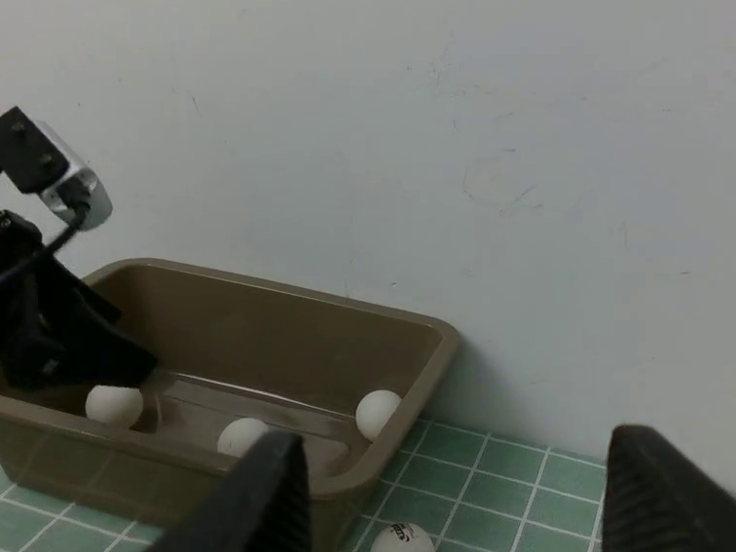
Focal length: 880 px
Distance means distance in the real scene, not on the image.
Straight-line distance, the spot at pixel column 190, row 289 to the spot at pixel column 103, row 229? ~10.9 centimetres
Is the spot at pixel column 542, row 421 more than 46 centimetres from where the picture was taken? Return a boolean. True
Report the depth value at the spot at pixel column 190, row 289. ~73.7 centimetres
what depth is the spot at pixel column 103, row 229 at ~78.6 centimetres
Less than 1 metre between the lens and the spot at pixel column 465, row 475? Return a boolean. True
